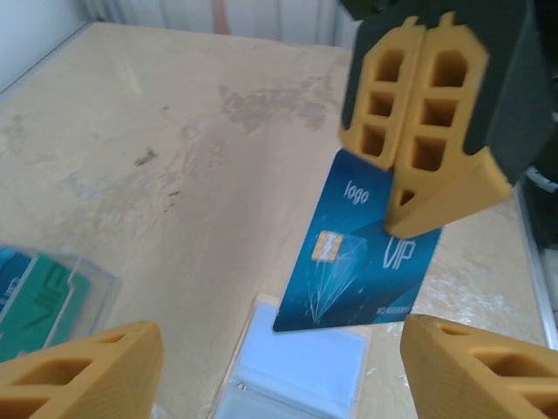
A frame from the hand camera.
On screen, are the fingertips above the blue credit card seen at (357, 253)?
no
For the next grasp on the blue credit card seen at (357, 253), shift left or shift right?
right
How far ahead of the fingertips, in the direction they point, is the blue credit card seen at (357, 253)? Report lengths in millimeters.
22 mm
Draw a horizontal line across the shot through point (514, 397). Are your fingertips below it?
no
